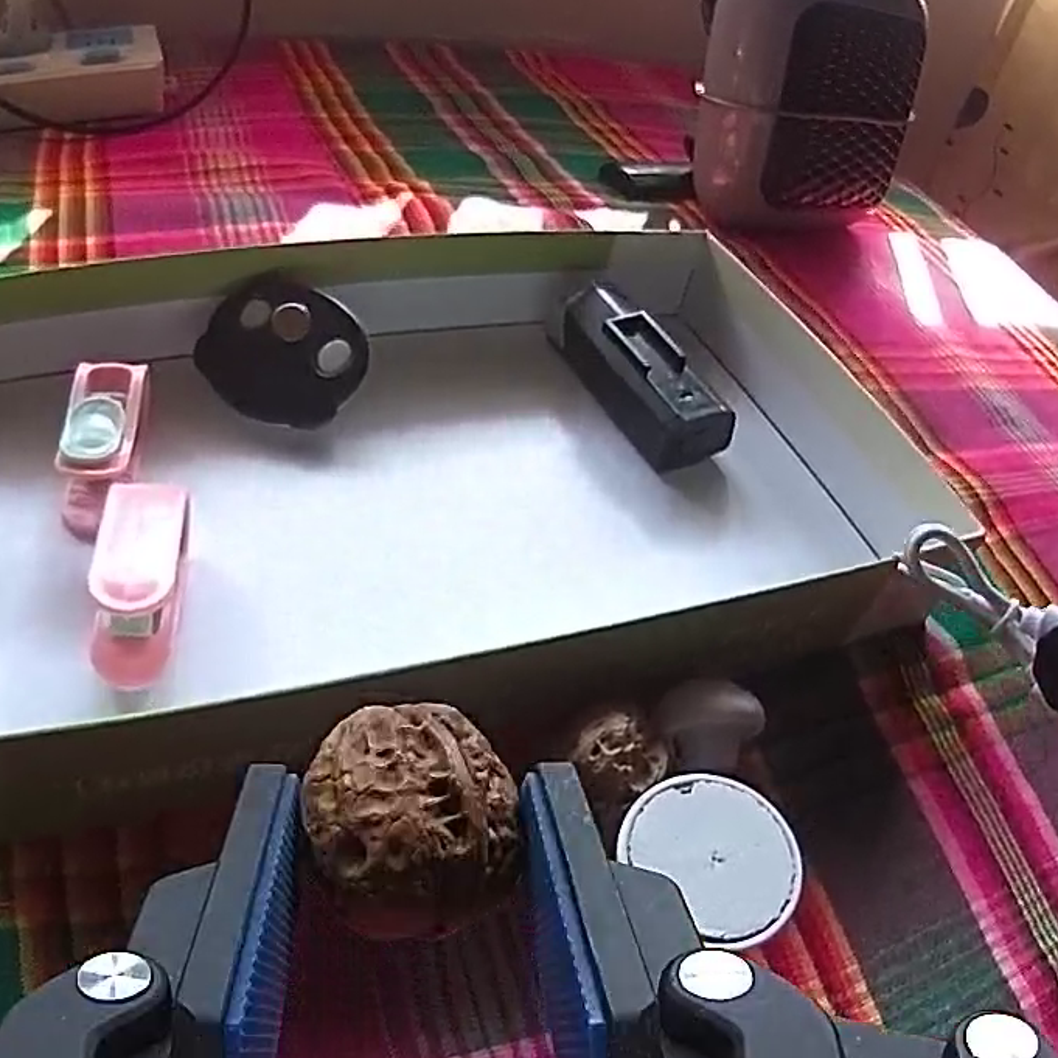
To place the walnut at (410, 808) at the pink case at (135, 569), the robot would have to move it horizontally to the left in the image.
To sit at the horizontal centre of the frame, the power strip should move right.
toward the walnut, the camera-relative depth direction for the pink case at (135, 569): closer
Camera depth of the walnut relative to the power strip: closer.
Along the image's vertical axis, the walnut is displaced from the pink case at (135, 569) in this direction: down.
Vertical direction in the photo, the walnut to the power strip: up.
